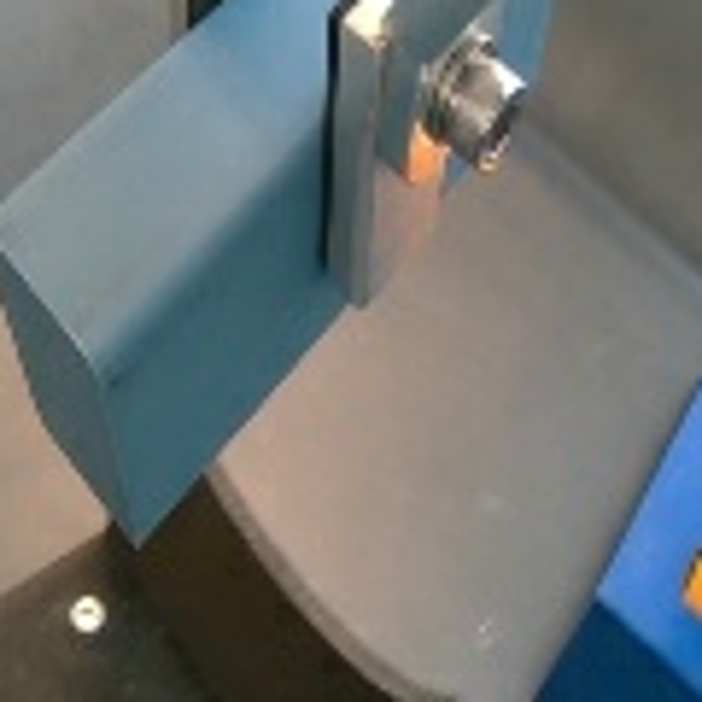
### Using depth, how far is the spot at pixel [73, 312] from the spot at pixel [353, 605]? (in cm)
23.3

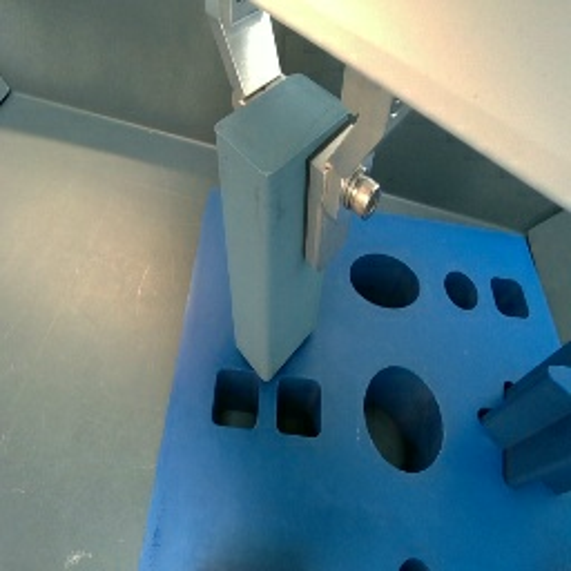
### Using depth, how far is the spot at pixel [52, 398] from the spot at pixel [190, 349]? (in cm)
10.5

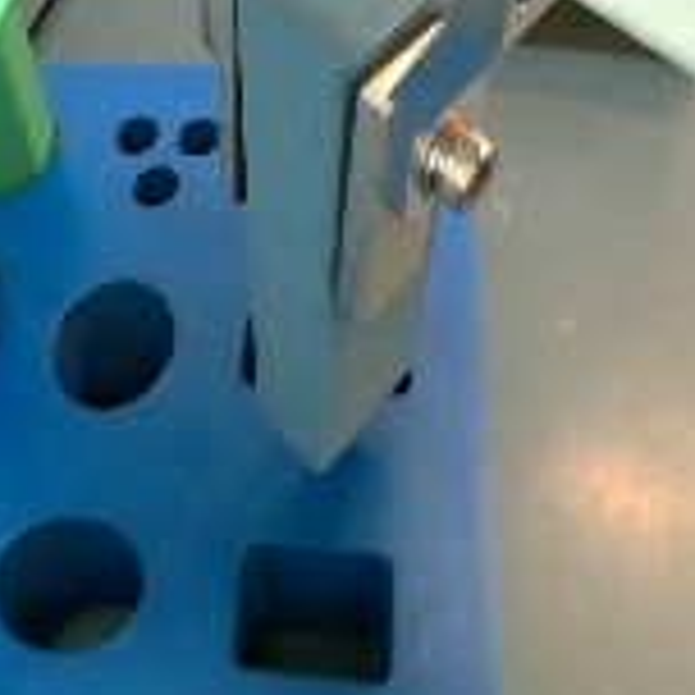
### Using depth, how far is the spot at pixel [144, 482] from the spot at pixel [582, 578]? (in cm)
15.3

